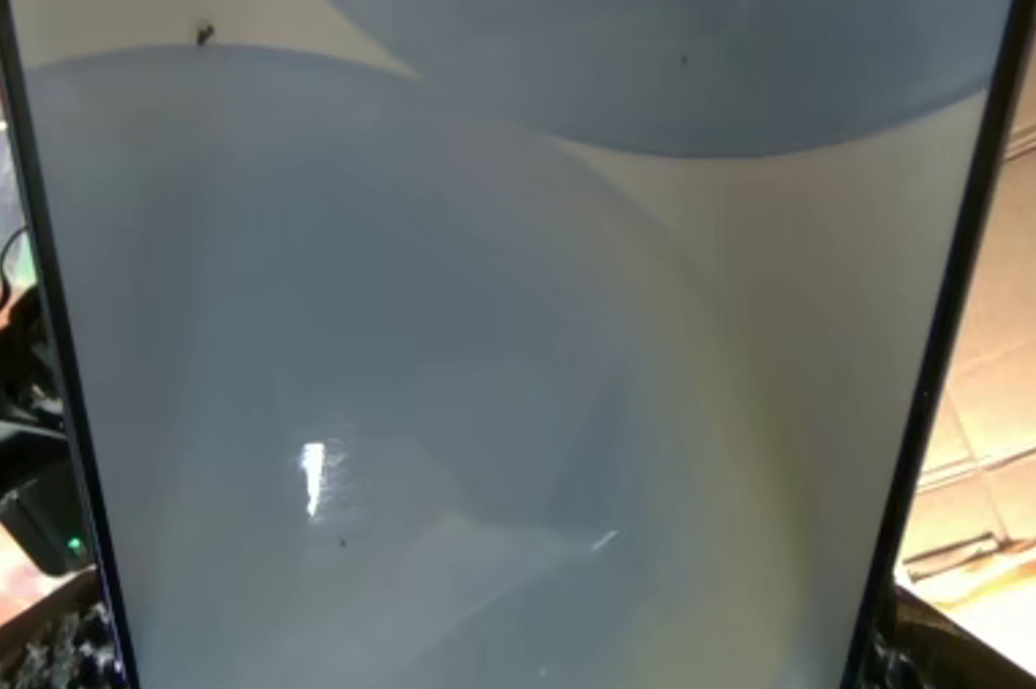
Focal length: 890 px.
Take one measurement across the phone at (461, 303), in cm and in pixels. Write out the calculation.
Physical size ≈ 7.3 cm
Opposite edges: (44, 300), (958, 308)
Size in pixels = sqrt((958 - 44)^2 + (308 - 300)^2) = 914 px
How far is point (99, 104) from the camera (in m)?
0.07
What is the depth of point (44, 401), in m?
0.43
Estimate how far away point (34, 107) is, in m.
0.07
